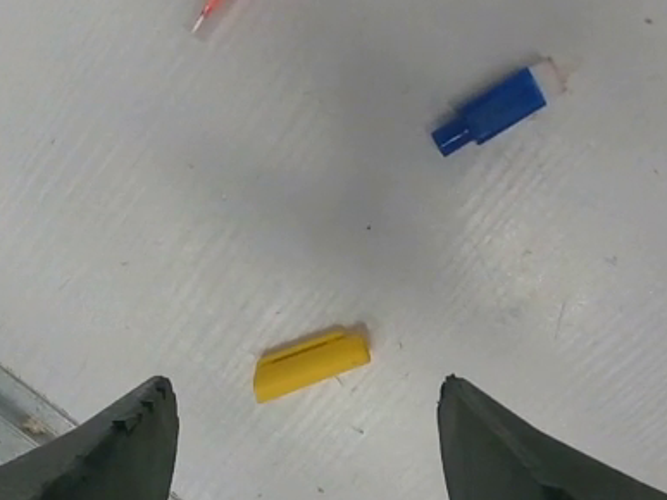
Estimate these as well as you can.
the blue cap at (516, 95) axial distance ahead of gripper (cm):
9.3
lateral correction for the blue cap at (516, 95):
right
